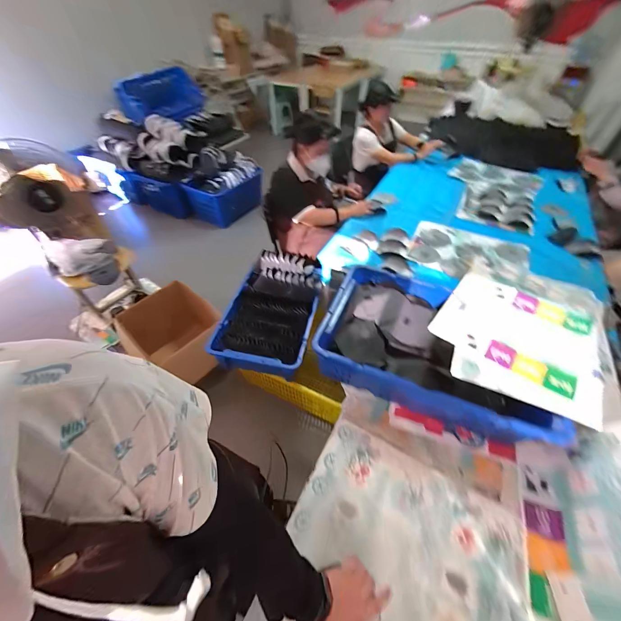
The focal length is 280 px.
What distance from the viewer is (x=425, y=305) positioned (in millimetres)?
973

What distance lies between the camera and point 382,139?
2.116 meters

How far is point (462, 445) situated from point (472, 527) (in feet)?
0.612

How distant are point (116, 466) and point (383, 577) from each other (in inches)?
26.92

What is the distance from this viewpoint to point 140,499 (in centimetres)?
23.9

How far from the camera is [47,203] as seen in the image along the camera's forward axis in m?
1.229

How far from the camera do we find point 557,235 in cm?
151.8

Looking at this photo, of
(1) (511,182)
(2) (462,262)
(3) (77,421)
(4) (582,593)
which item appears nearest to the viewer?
(3) (77,421)

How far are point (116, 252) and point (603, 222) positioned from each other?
116.12 inches

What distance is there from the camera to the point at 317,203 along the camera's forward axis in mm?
1654

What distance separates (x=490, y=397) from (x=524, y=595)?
16.37 inches

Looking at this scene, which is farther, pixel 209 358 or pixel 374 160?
pixel 374 160

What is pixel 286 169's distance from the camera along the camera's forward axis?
63.23 inches

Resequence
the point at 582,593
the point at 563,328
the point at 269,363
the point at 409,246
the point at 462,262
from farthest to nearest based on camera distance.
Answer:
the point at 409,246 → the point at 462,262 → the point at 269,363 → the point at 563,328 → the point at 582,593

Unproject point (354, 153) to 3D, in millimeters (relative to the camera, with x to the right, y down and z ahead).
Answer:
(371, -1323, 2368)

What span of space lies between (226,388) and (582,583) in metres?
1.582

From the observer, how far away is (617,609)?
48.9 cm

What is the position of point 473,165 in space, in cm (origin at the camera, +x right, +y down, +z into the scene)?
(128.2, -114.4, 220.6)

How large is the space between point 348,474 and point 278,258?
1.092 metres

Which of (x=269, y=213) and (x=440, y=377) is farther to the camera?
(x=269, y=213)

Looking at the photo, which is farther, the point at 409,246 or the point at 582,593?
the point at 409,246

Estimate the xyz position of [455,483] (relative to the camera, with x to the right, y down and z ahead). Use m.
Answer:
(0.372, 0.444, 0.718)

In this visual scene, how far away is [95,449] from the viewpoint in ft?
0.636
